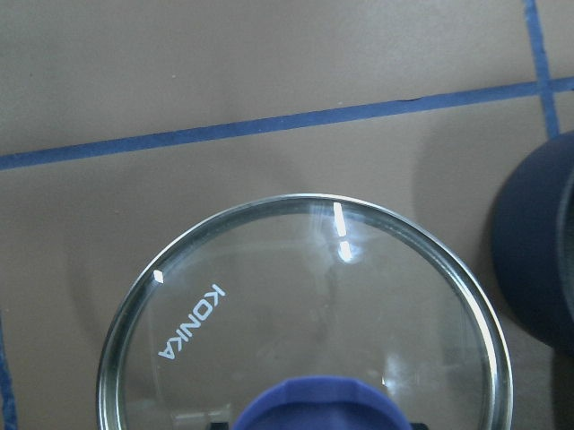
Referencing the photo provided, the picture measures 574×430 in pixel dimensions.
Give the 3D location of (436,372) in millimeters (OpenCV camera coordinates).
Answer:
(76, 80, 214)

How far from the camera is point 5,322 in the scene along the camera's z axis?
0.946 feet

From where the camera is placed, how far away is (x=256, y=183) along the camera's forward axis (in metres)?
0.291

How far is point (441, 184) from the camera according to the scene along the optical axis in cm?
29.1

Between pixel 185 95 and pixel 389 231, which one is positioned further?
pixel 185 95

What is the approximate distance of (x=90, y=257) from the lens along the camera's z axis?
0.289m

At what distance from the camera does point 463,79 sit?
0.294 meters

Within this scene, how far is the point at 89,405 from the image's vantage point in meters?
0.286

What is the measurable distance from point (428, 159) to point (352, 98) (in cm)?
6.8

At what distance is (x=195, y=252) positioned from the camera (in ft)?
0.673

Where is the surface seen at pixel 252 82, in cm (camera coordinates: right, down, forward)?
(-2.5, -9.5, 29.3)

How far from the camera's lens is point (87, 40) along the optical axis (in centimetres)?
29.4

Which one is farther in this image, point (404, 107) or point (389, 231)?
point (404, 107)

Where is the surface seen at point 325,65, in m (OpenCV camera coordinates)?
(0.027, -0.107, 0.294)

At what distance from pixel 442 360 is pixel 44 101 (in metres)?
0.305

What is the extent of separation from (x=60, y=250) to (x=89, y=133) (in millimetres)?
84

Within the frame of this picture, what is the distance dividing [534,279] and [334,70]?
0.184 m

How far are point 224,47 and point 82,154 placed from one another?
125 millimetres

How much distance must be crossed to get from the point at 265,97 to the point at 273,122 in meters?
0.019

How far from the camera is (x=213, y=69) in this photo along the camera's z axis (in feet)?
0.962
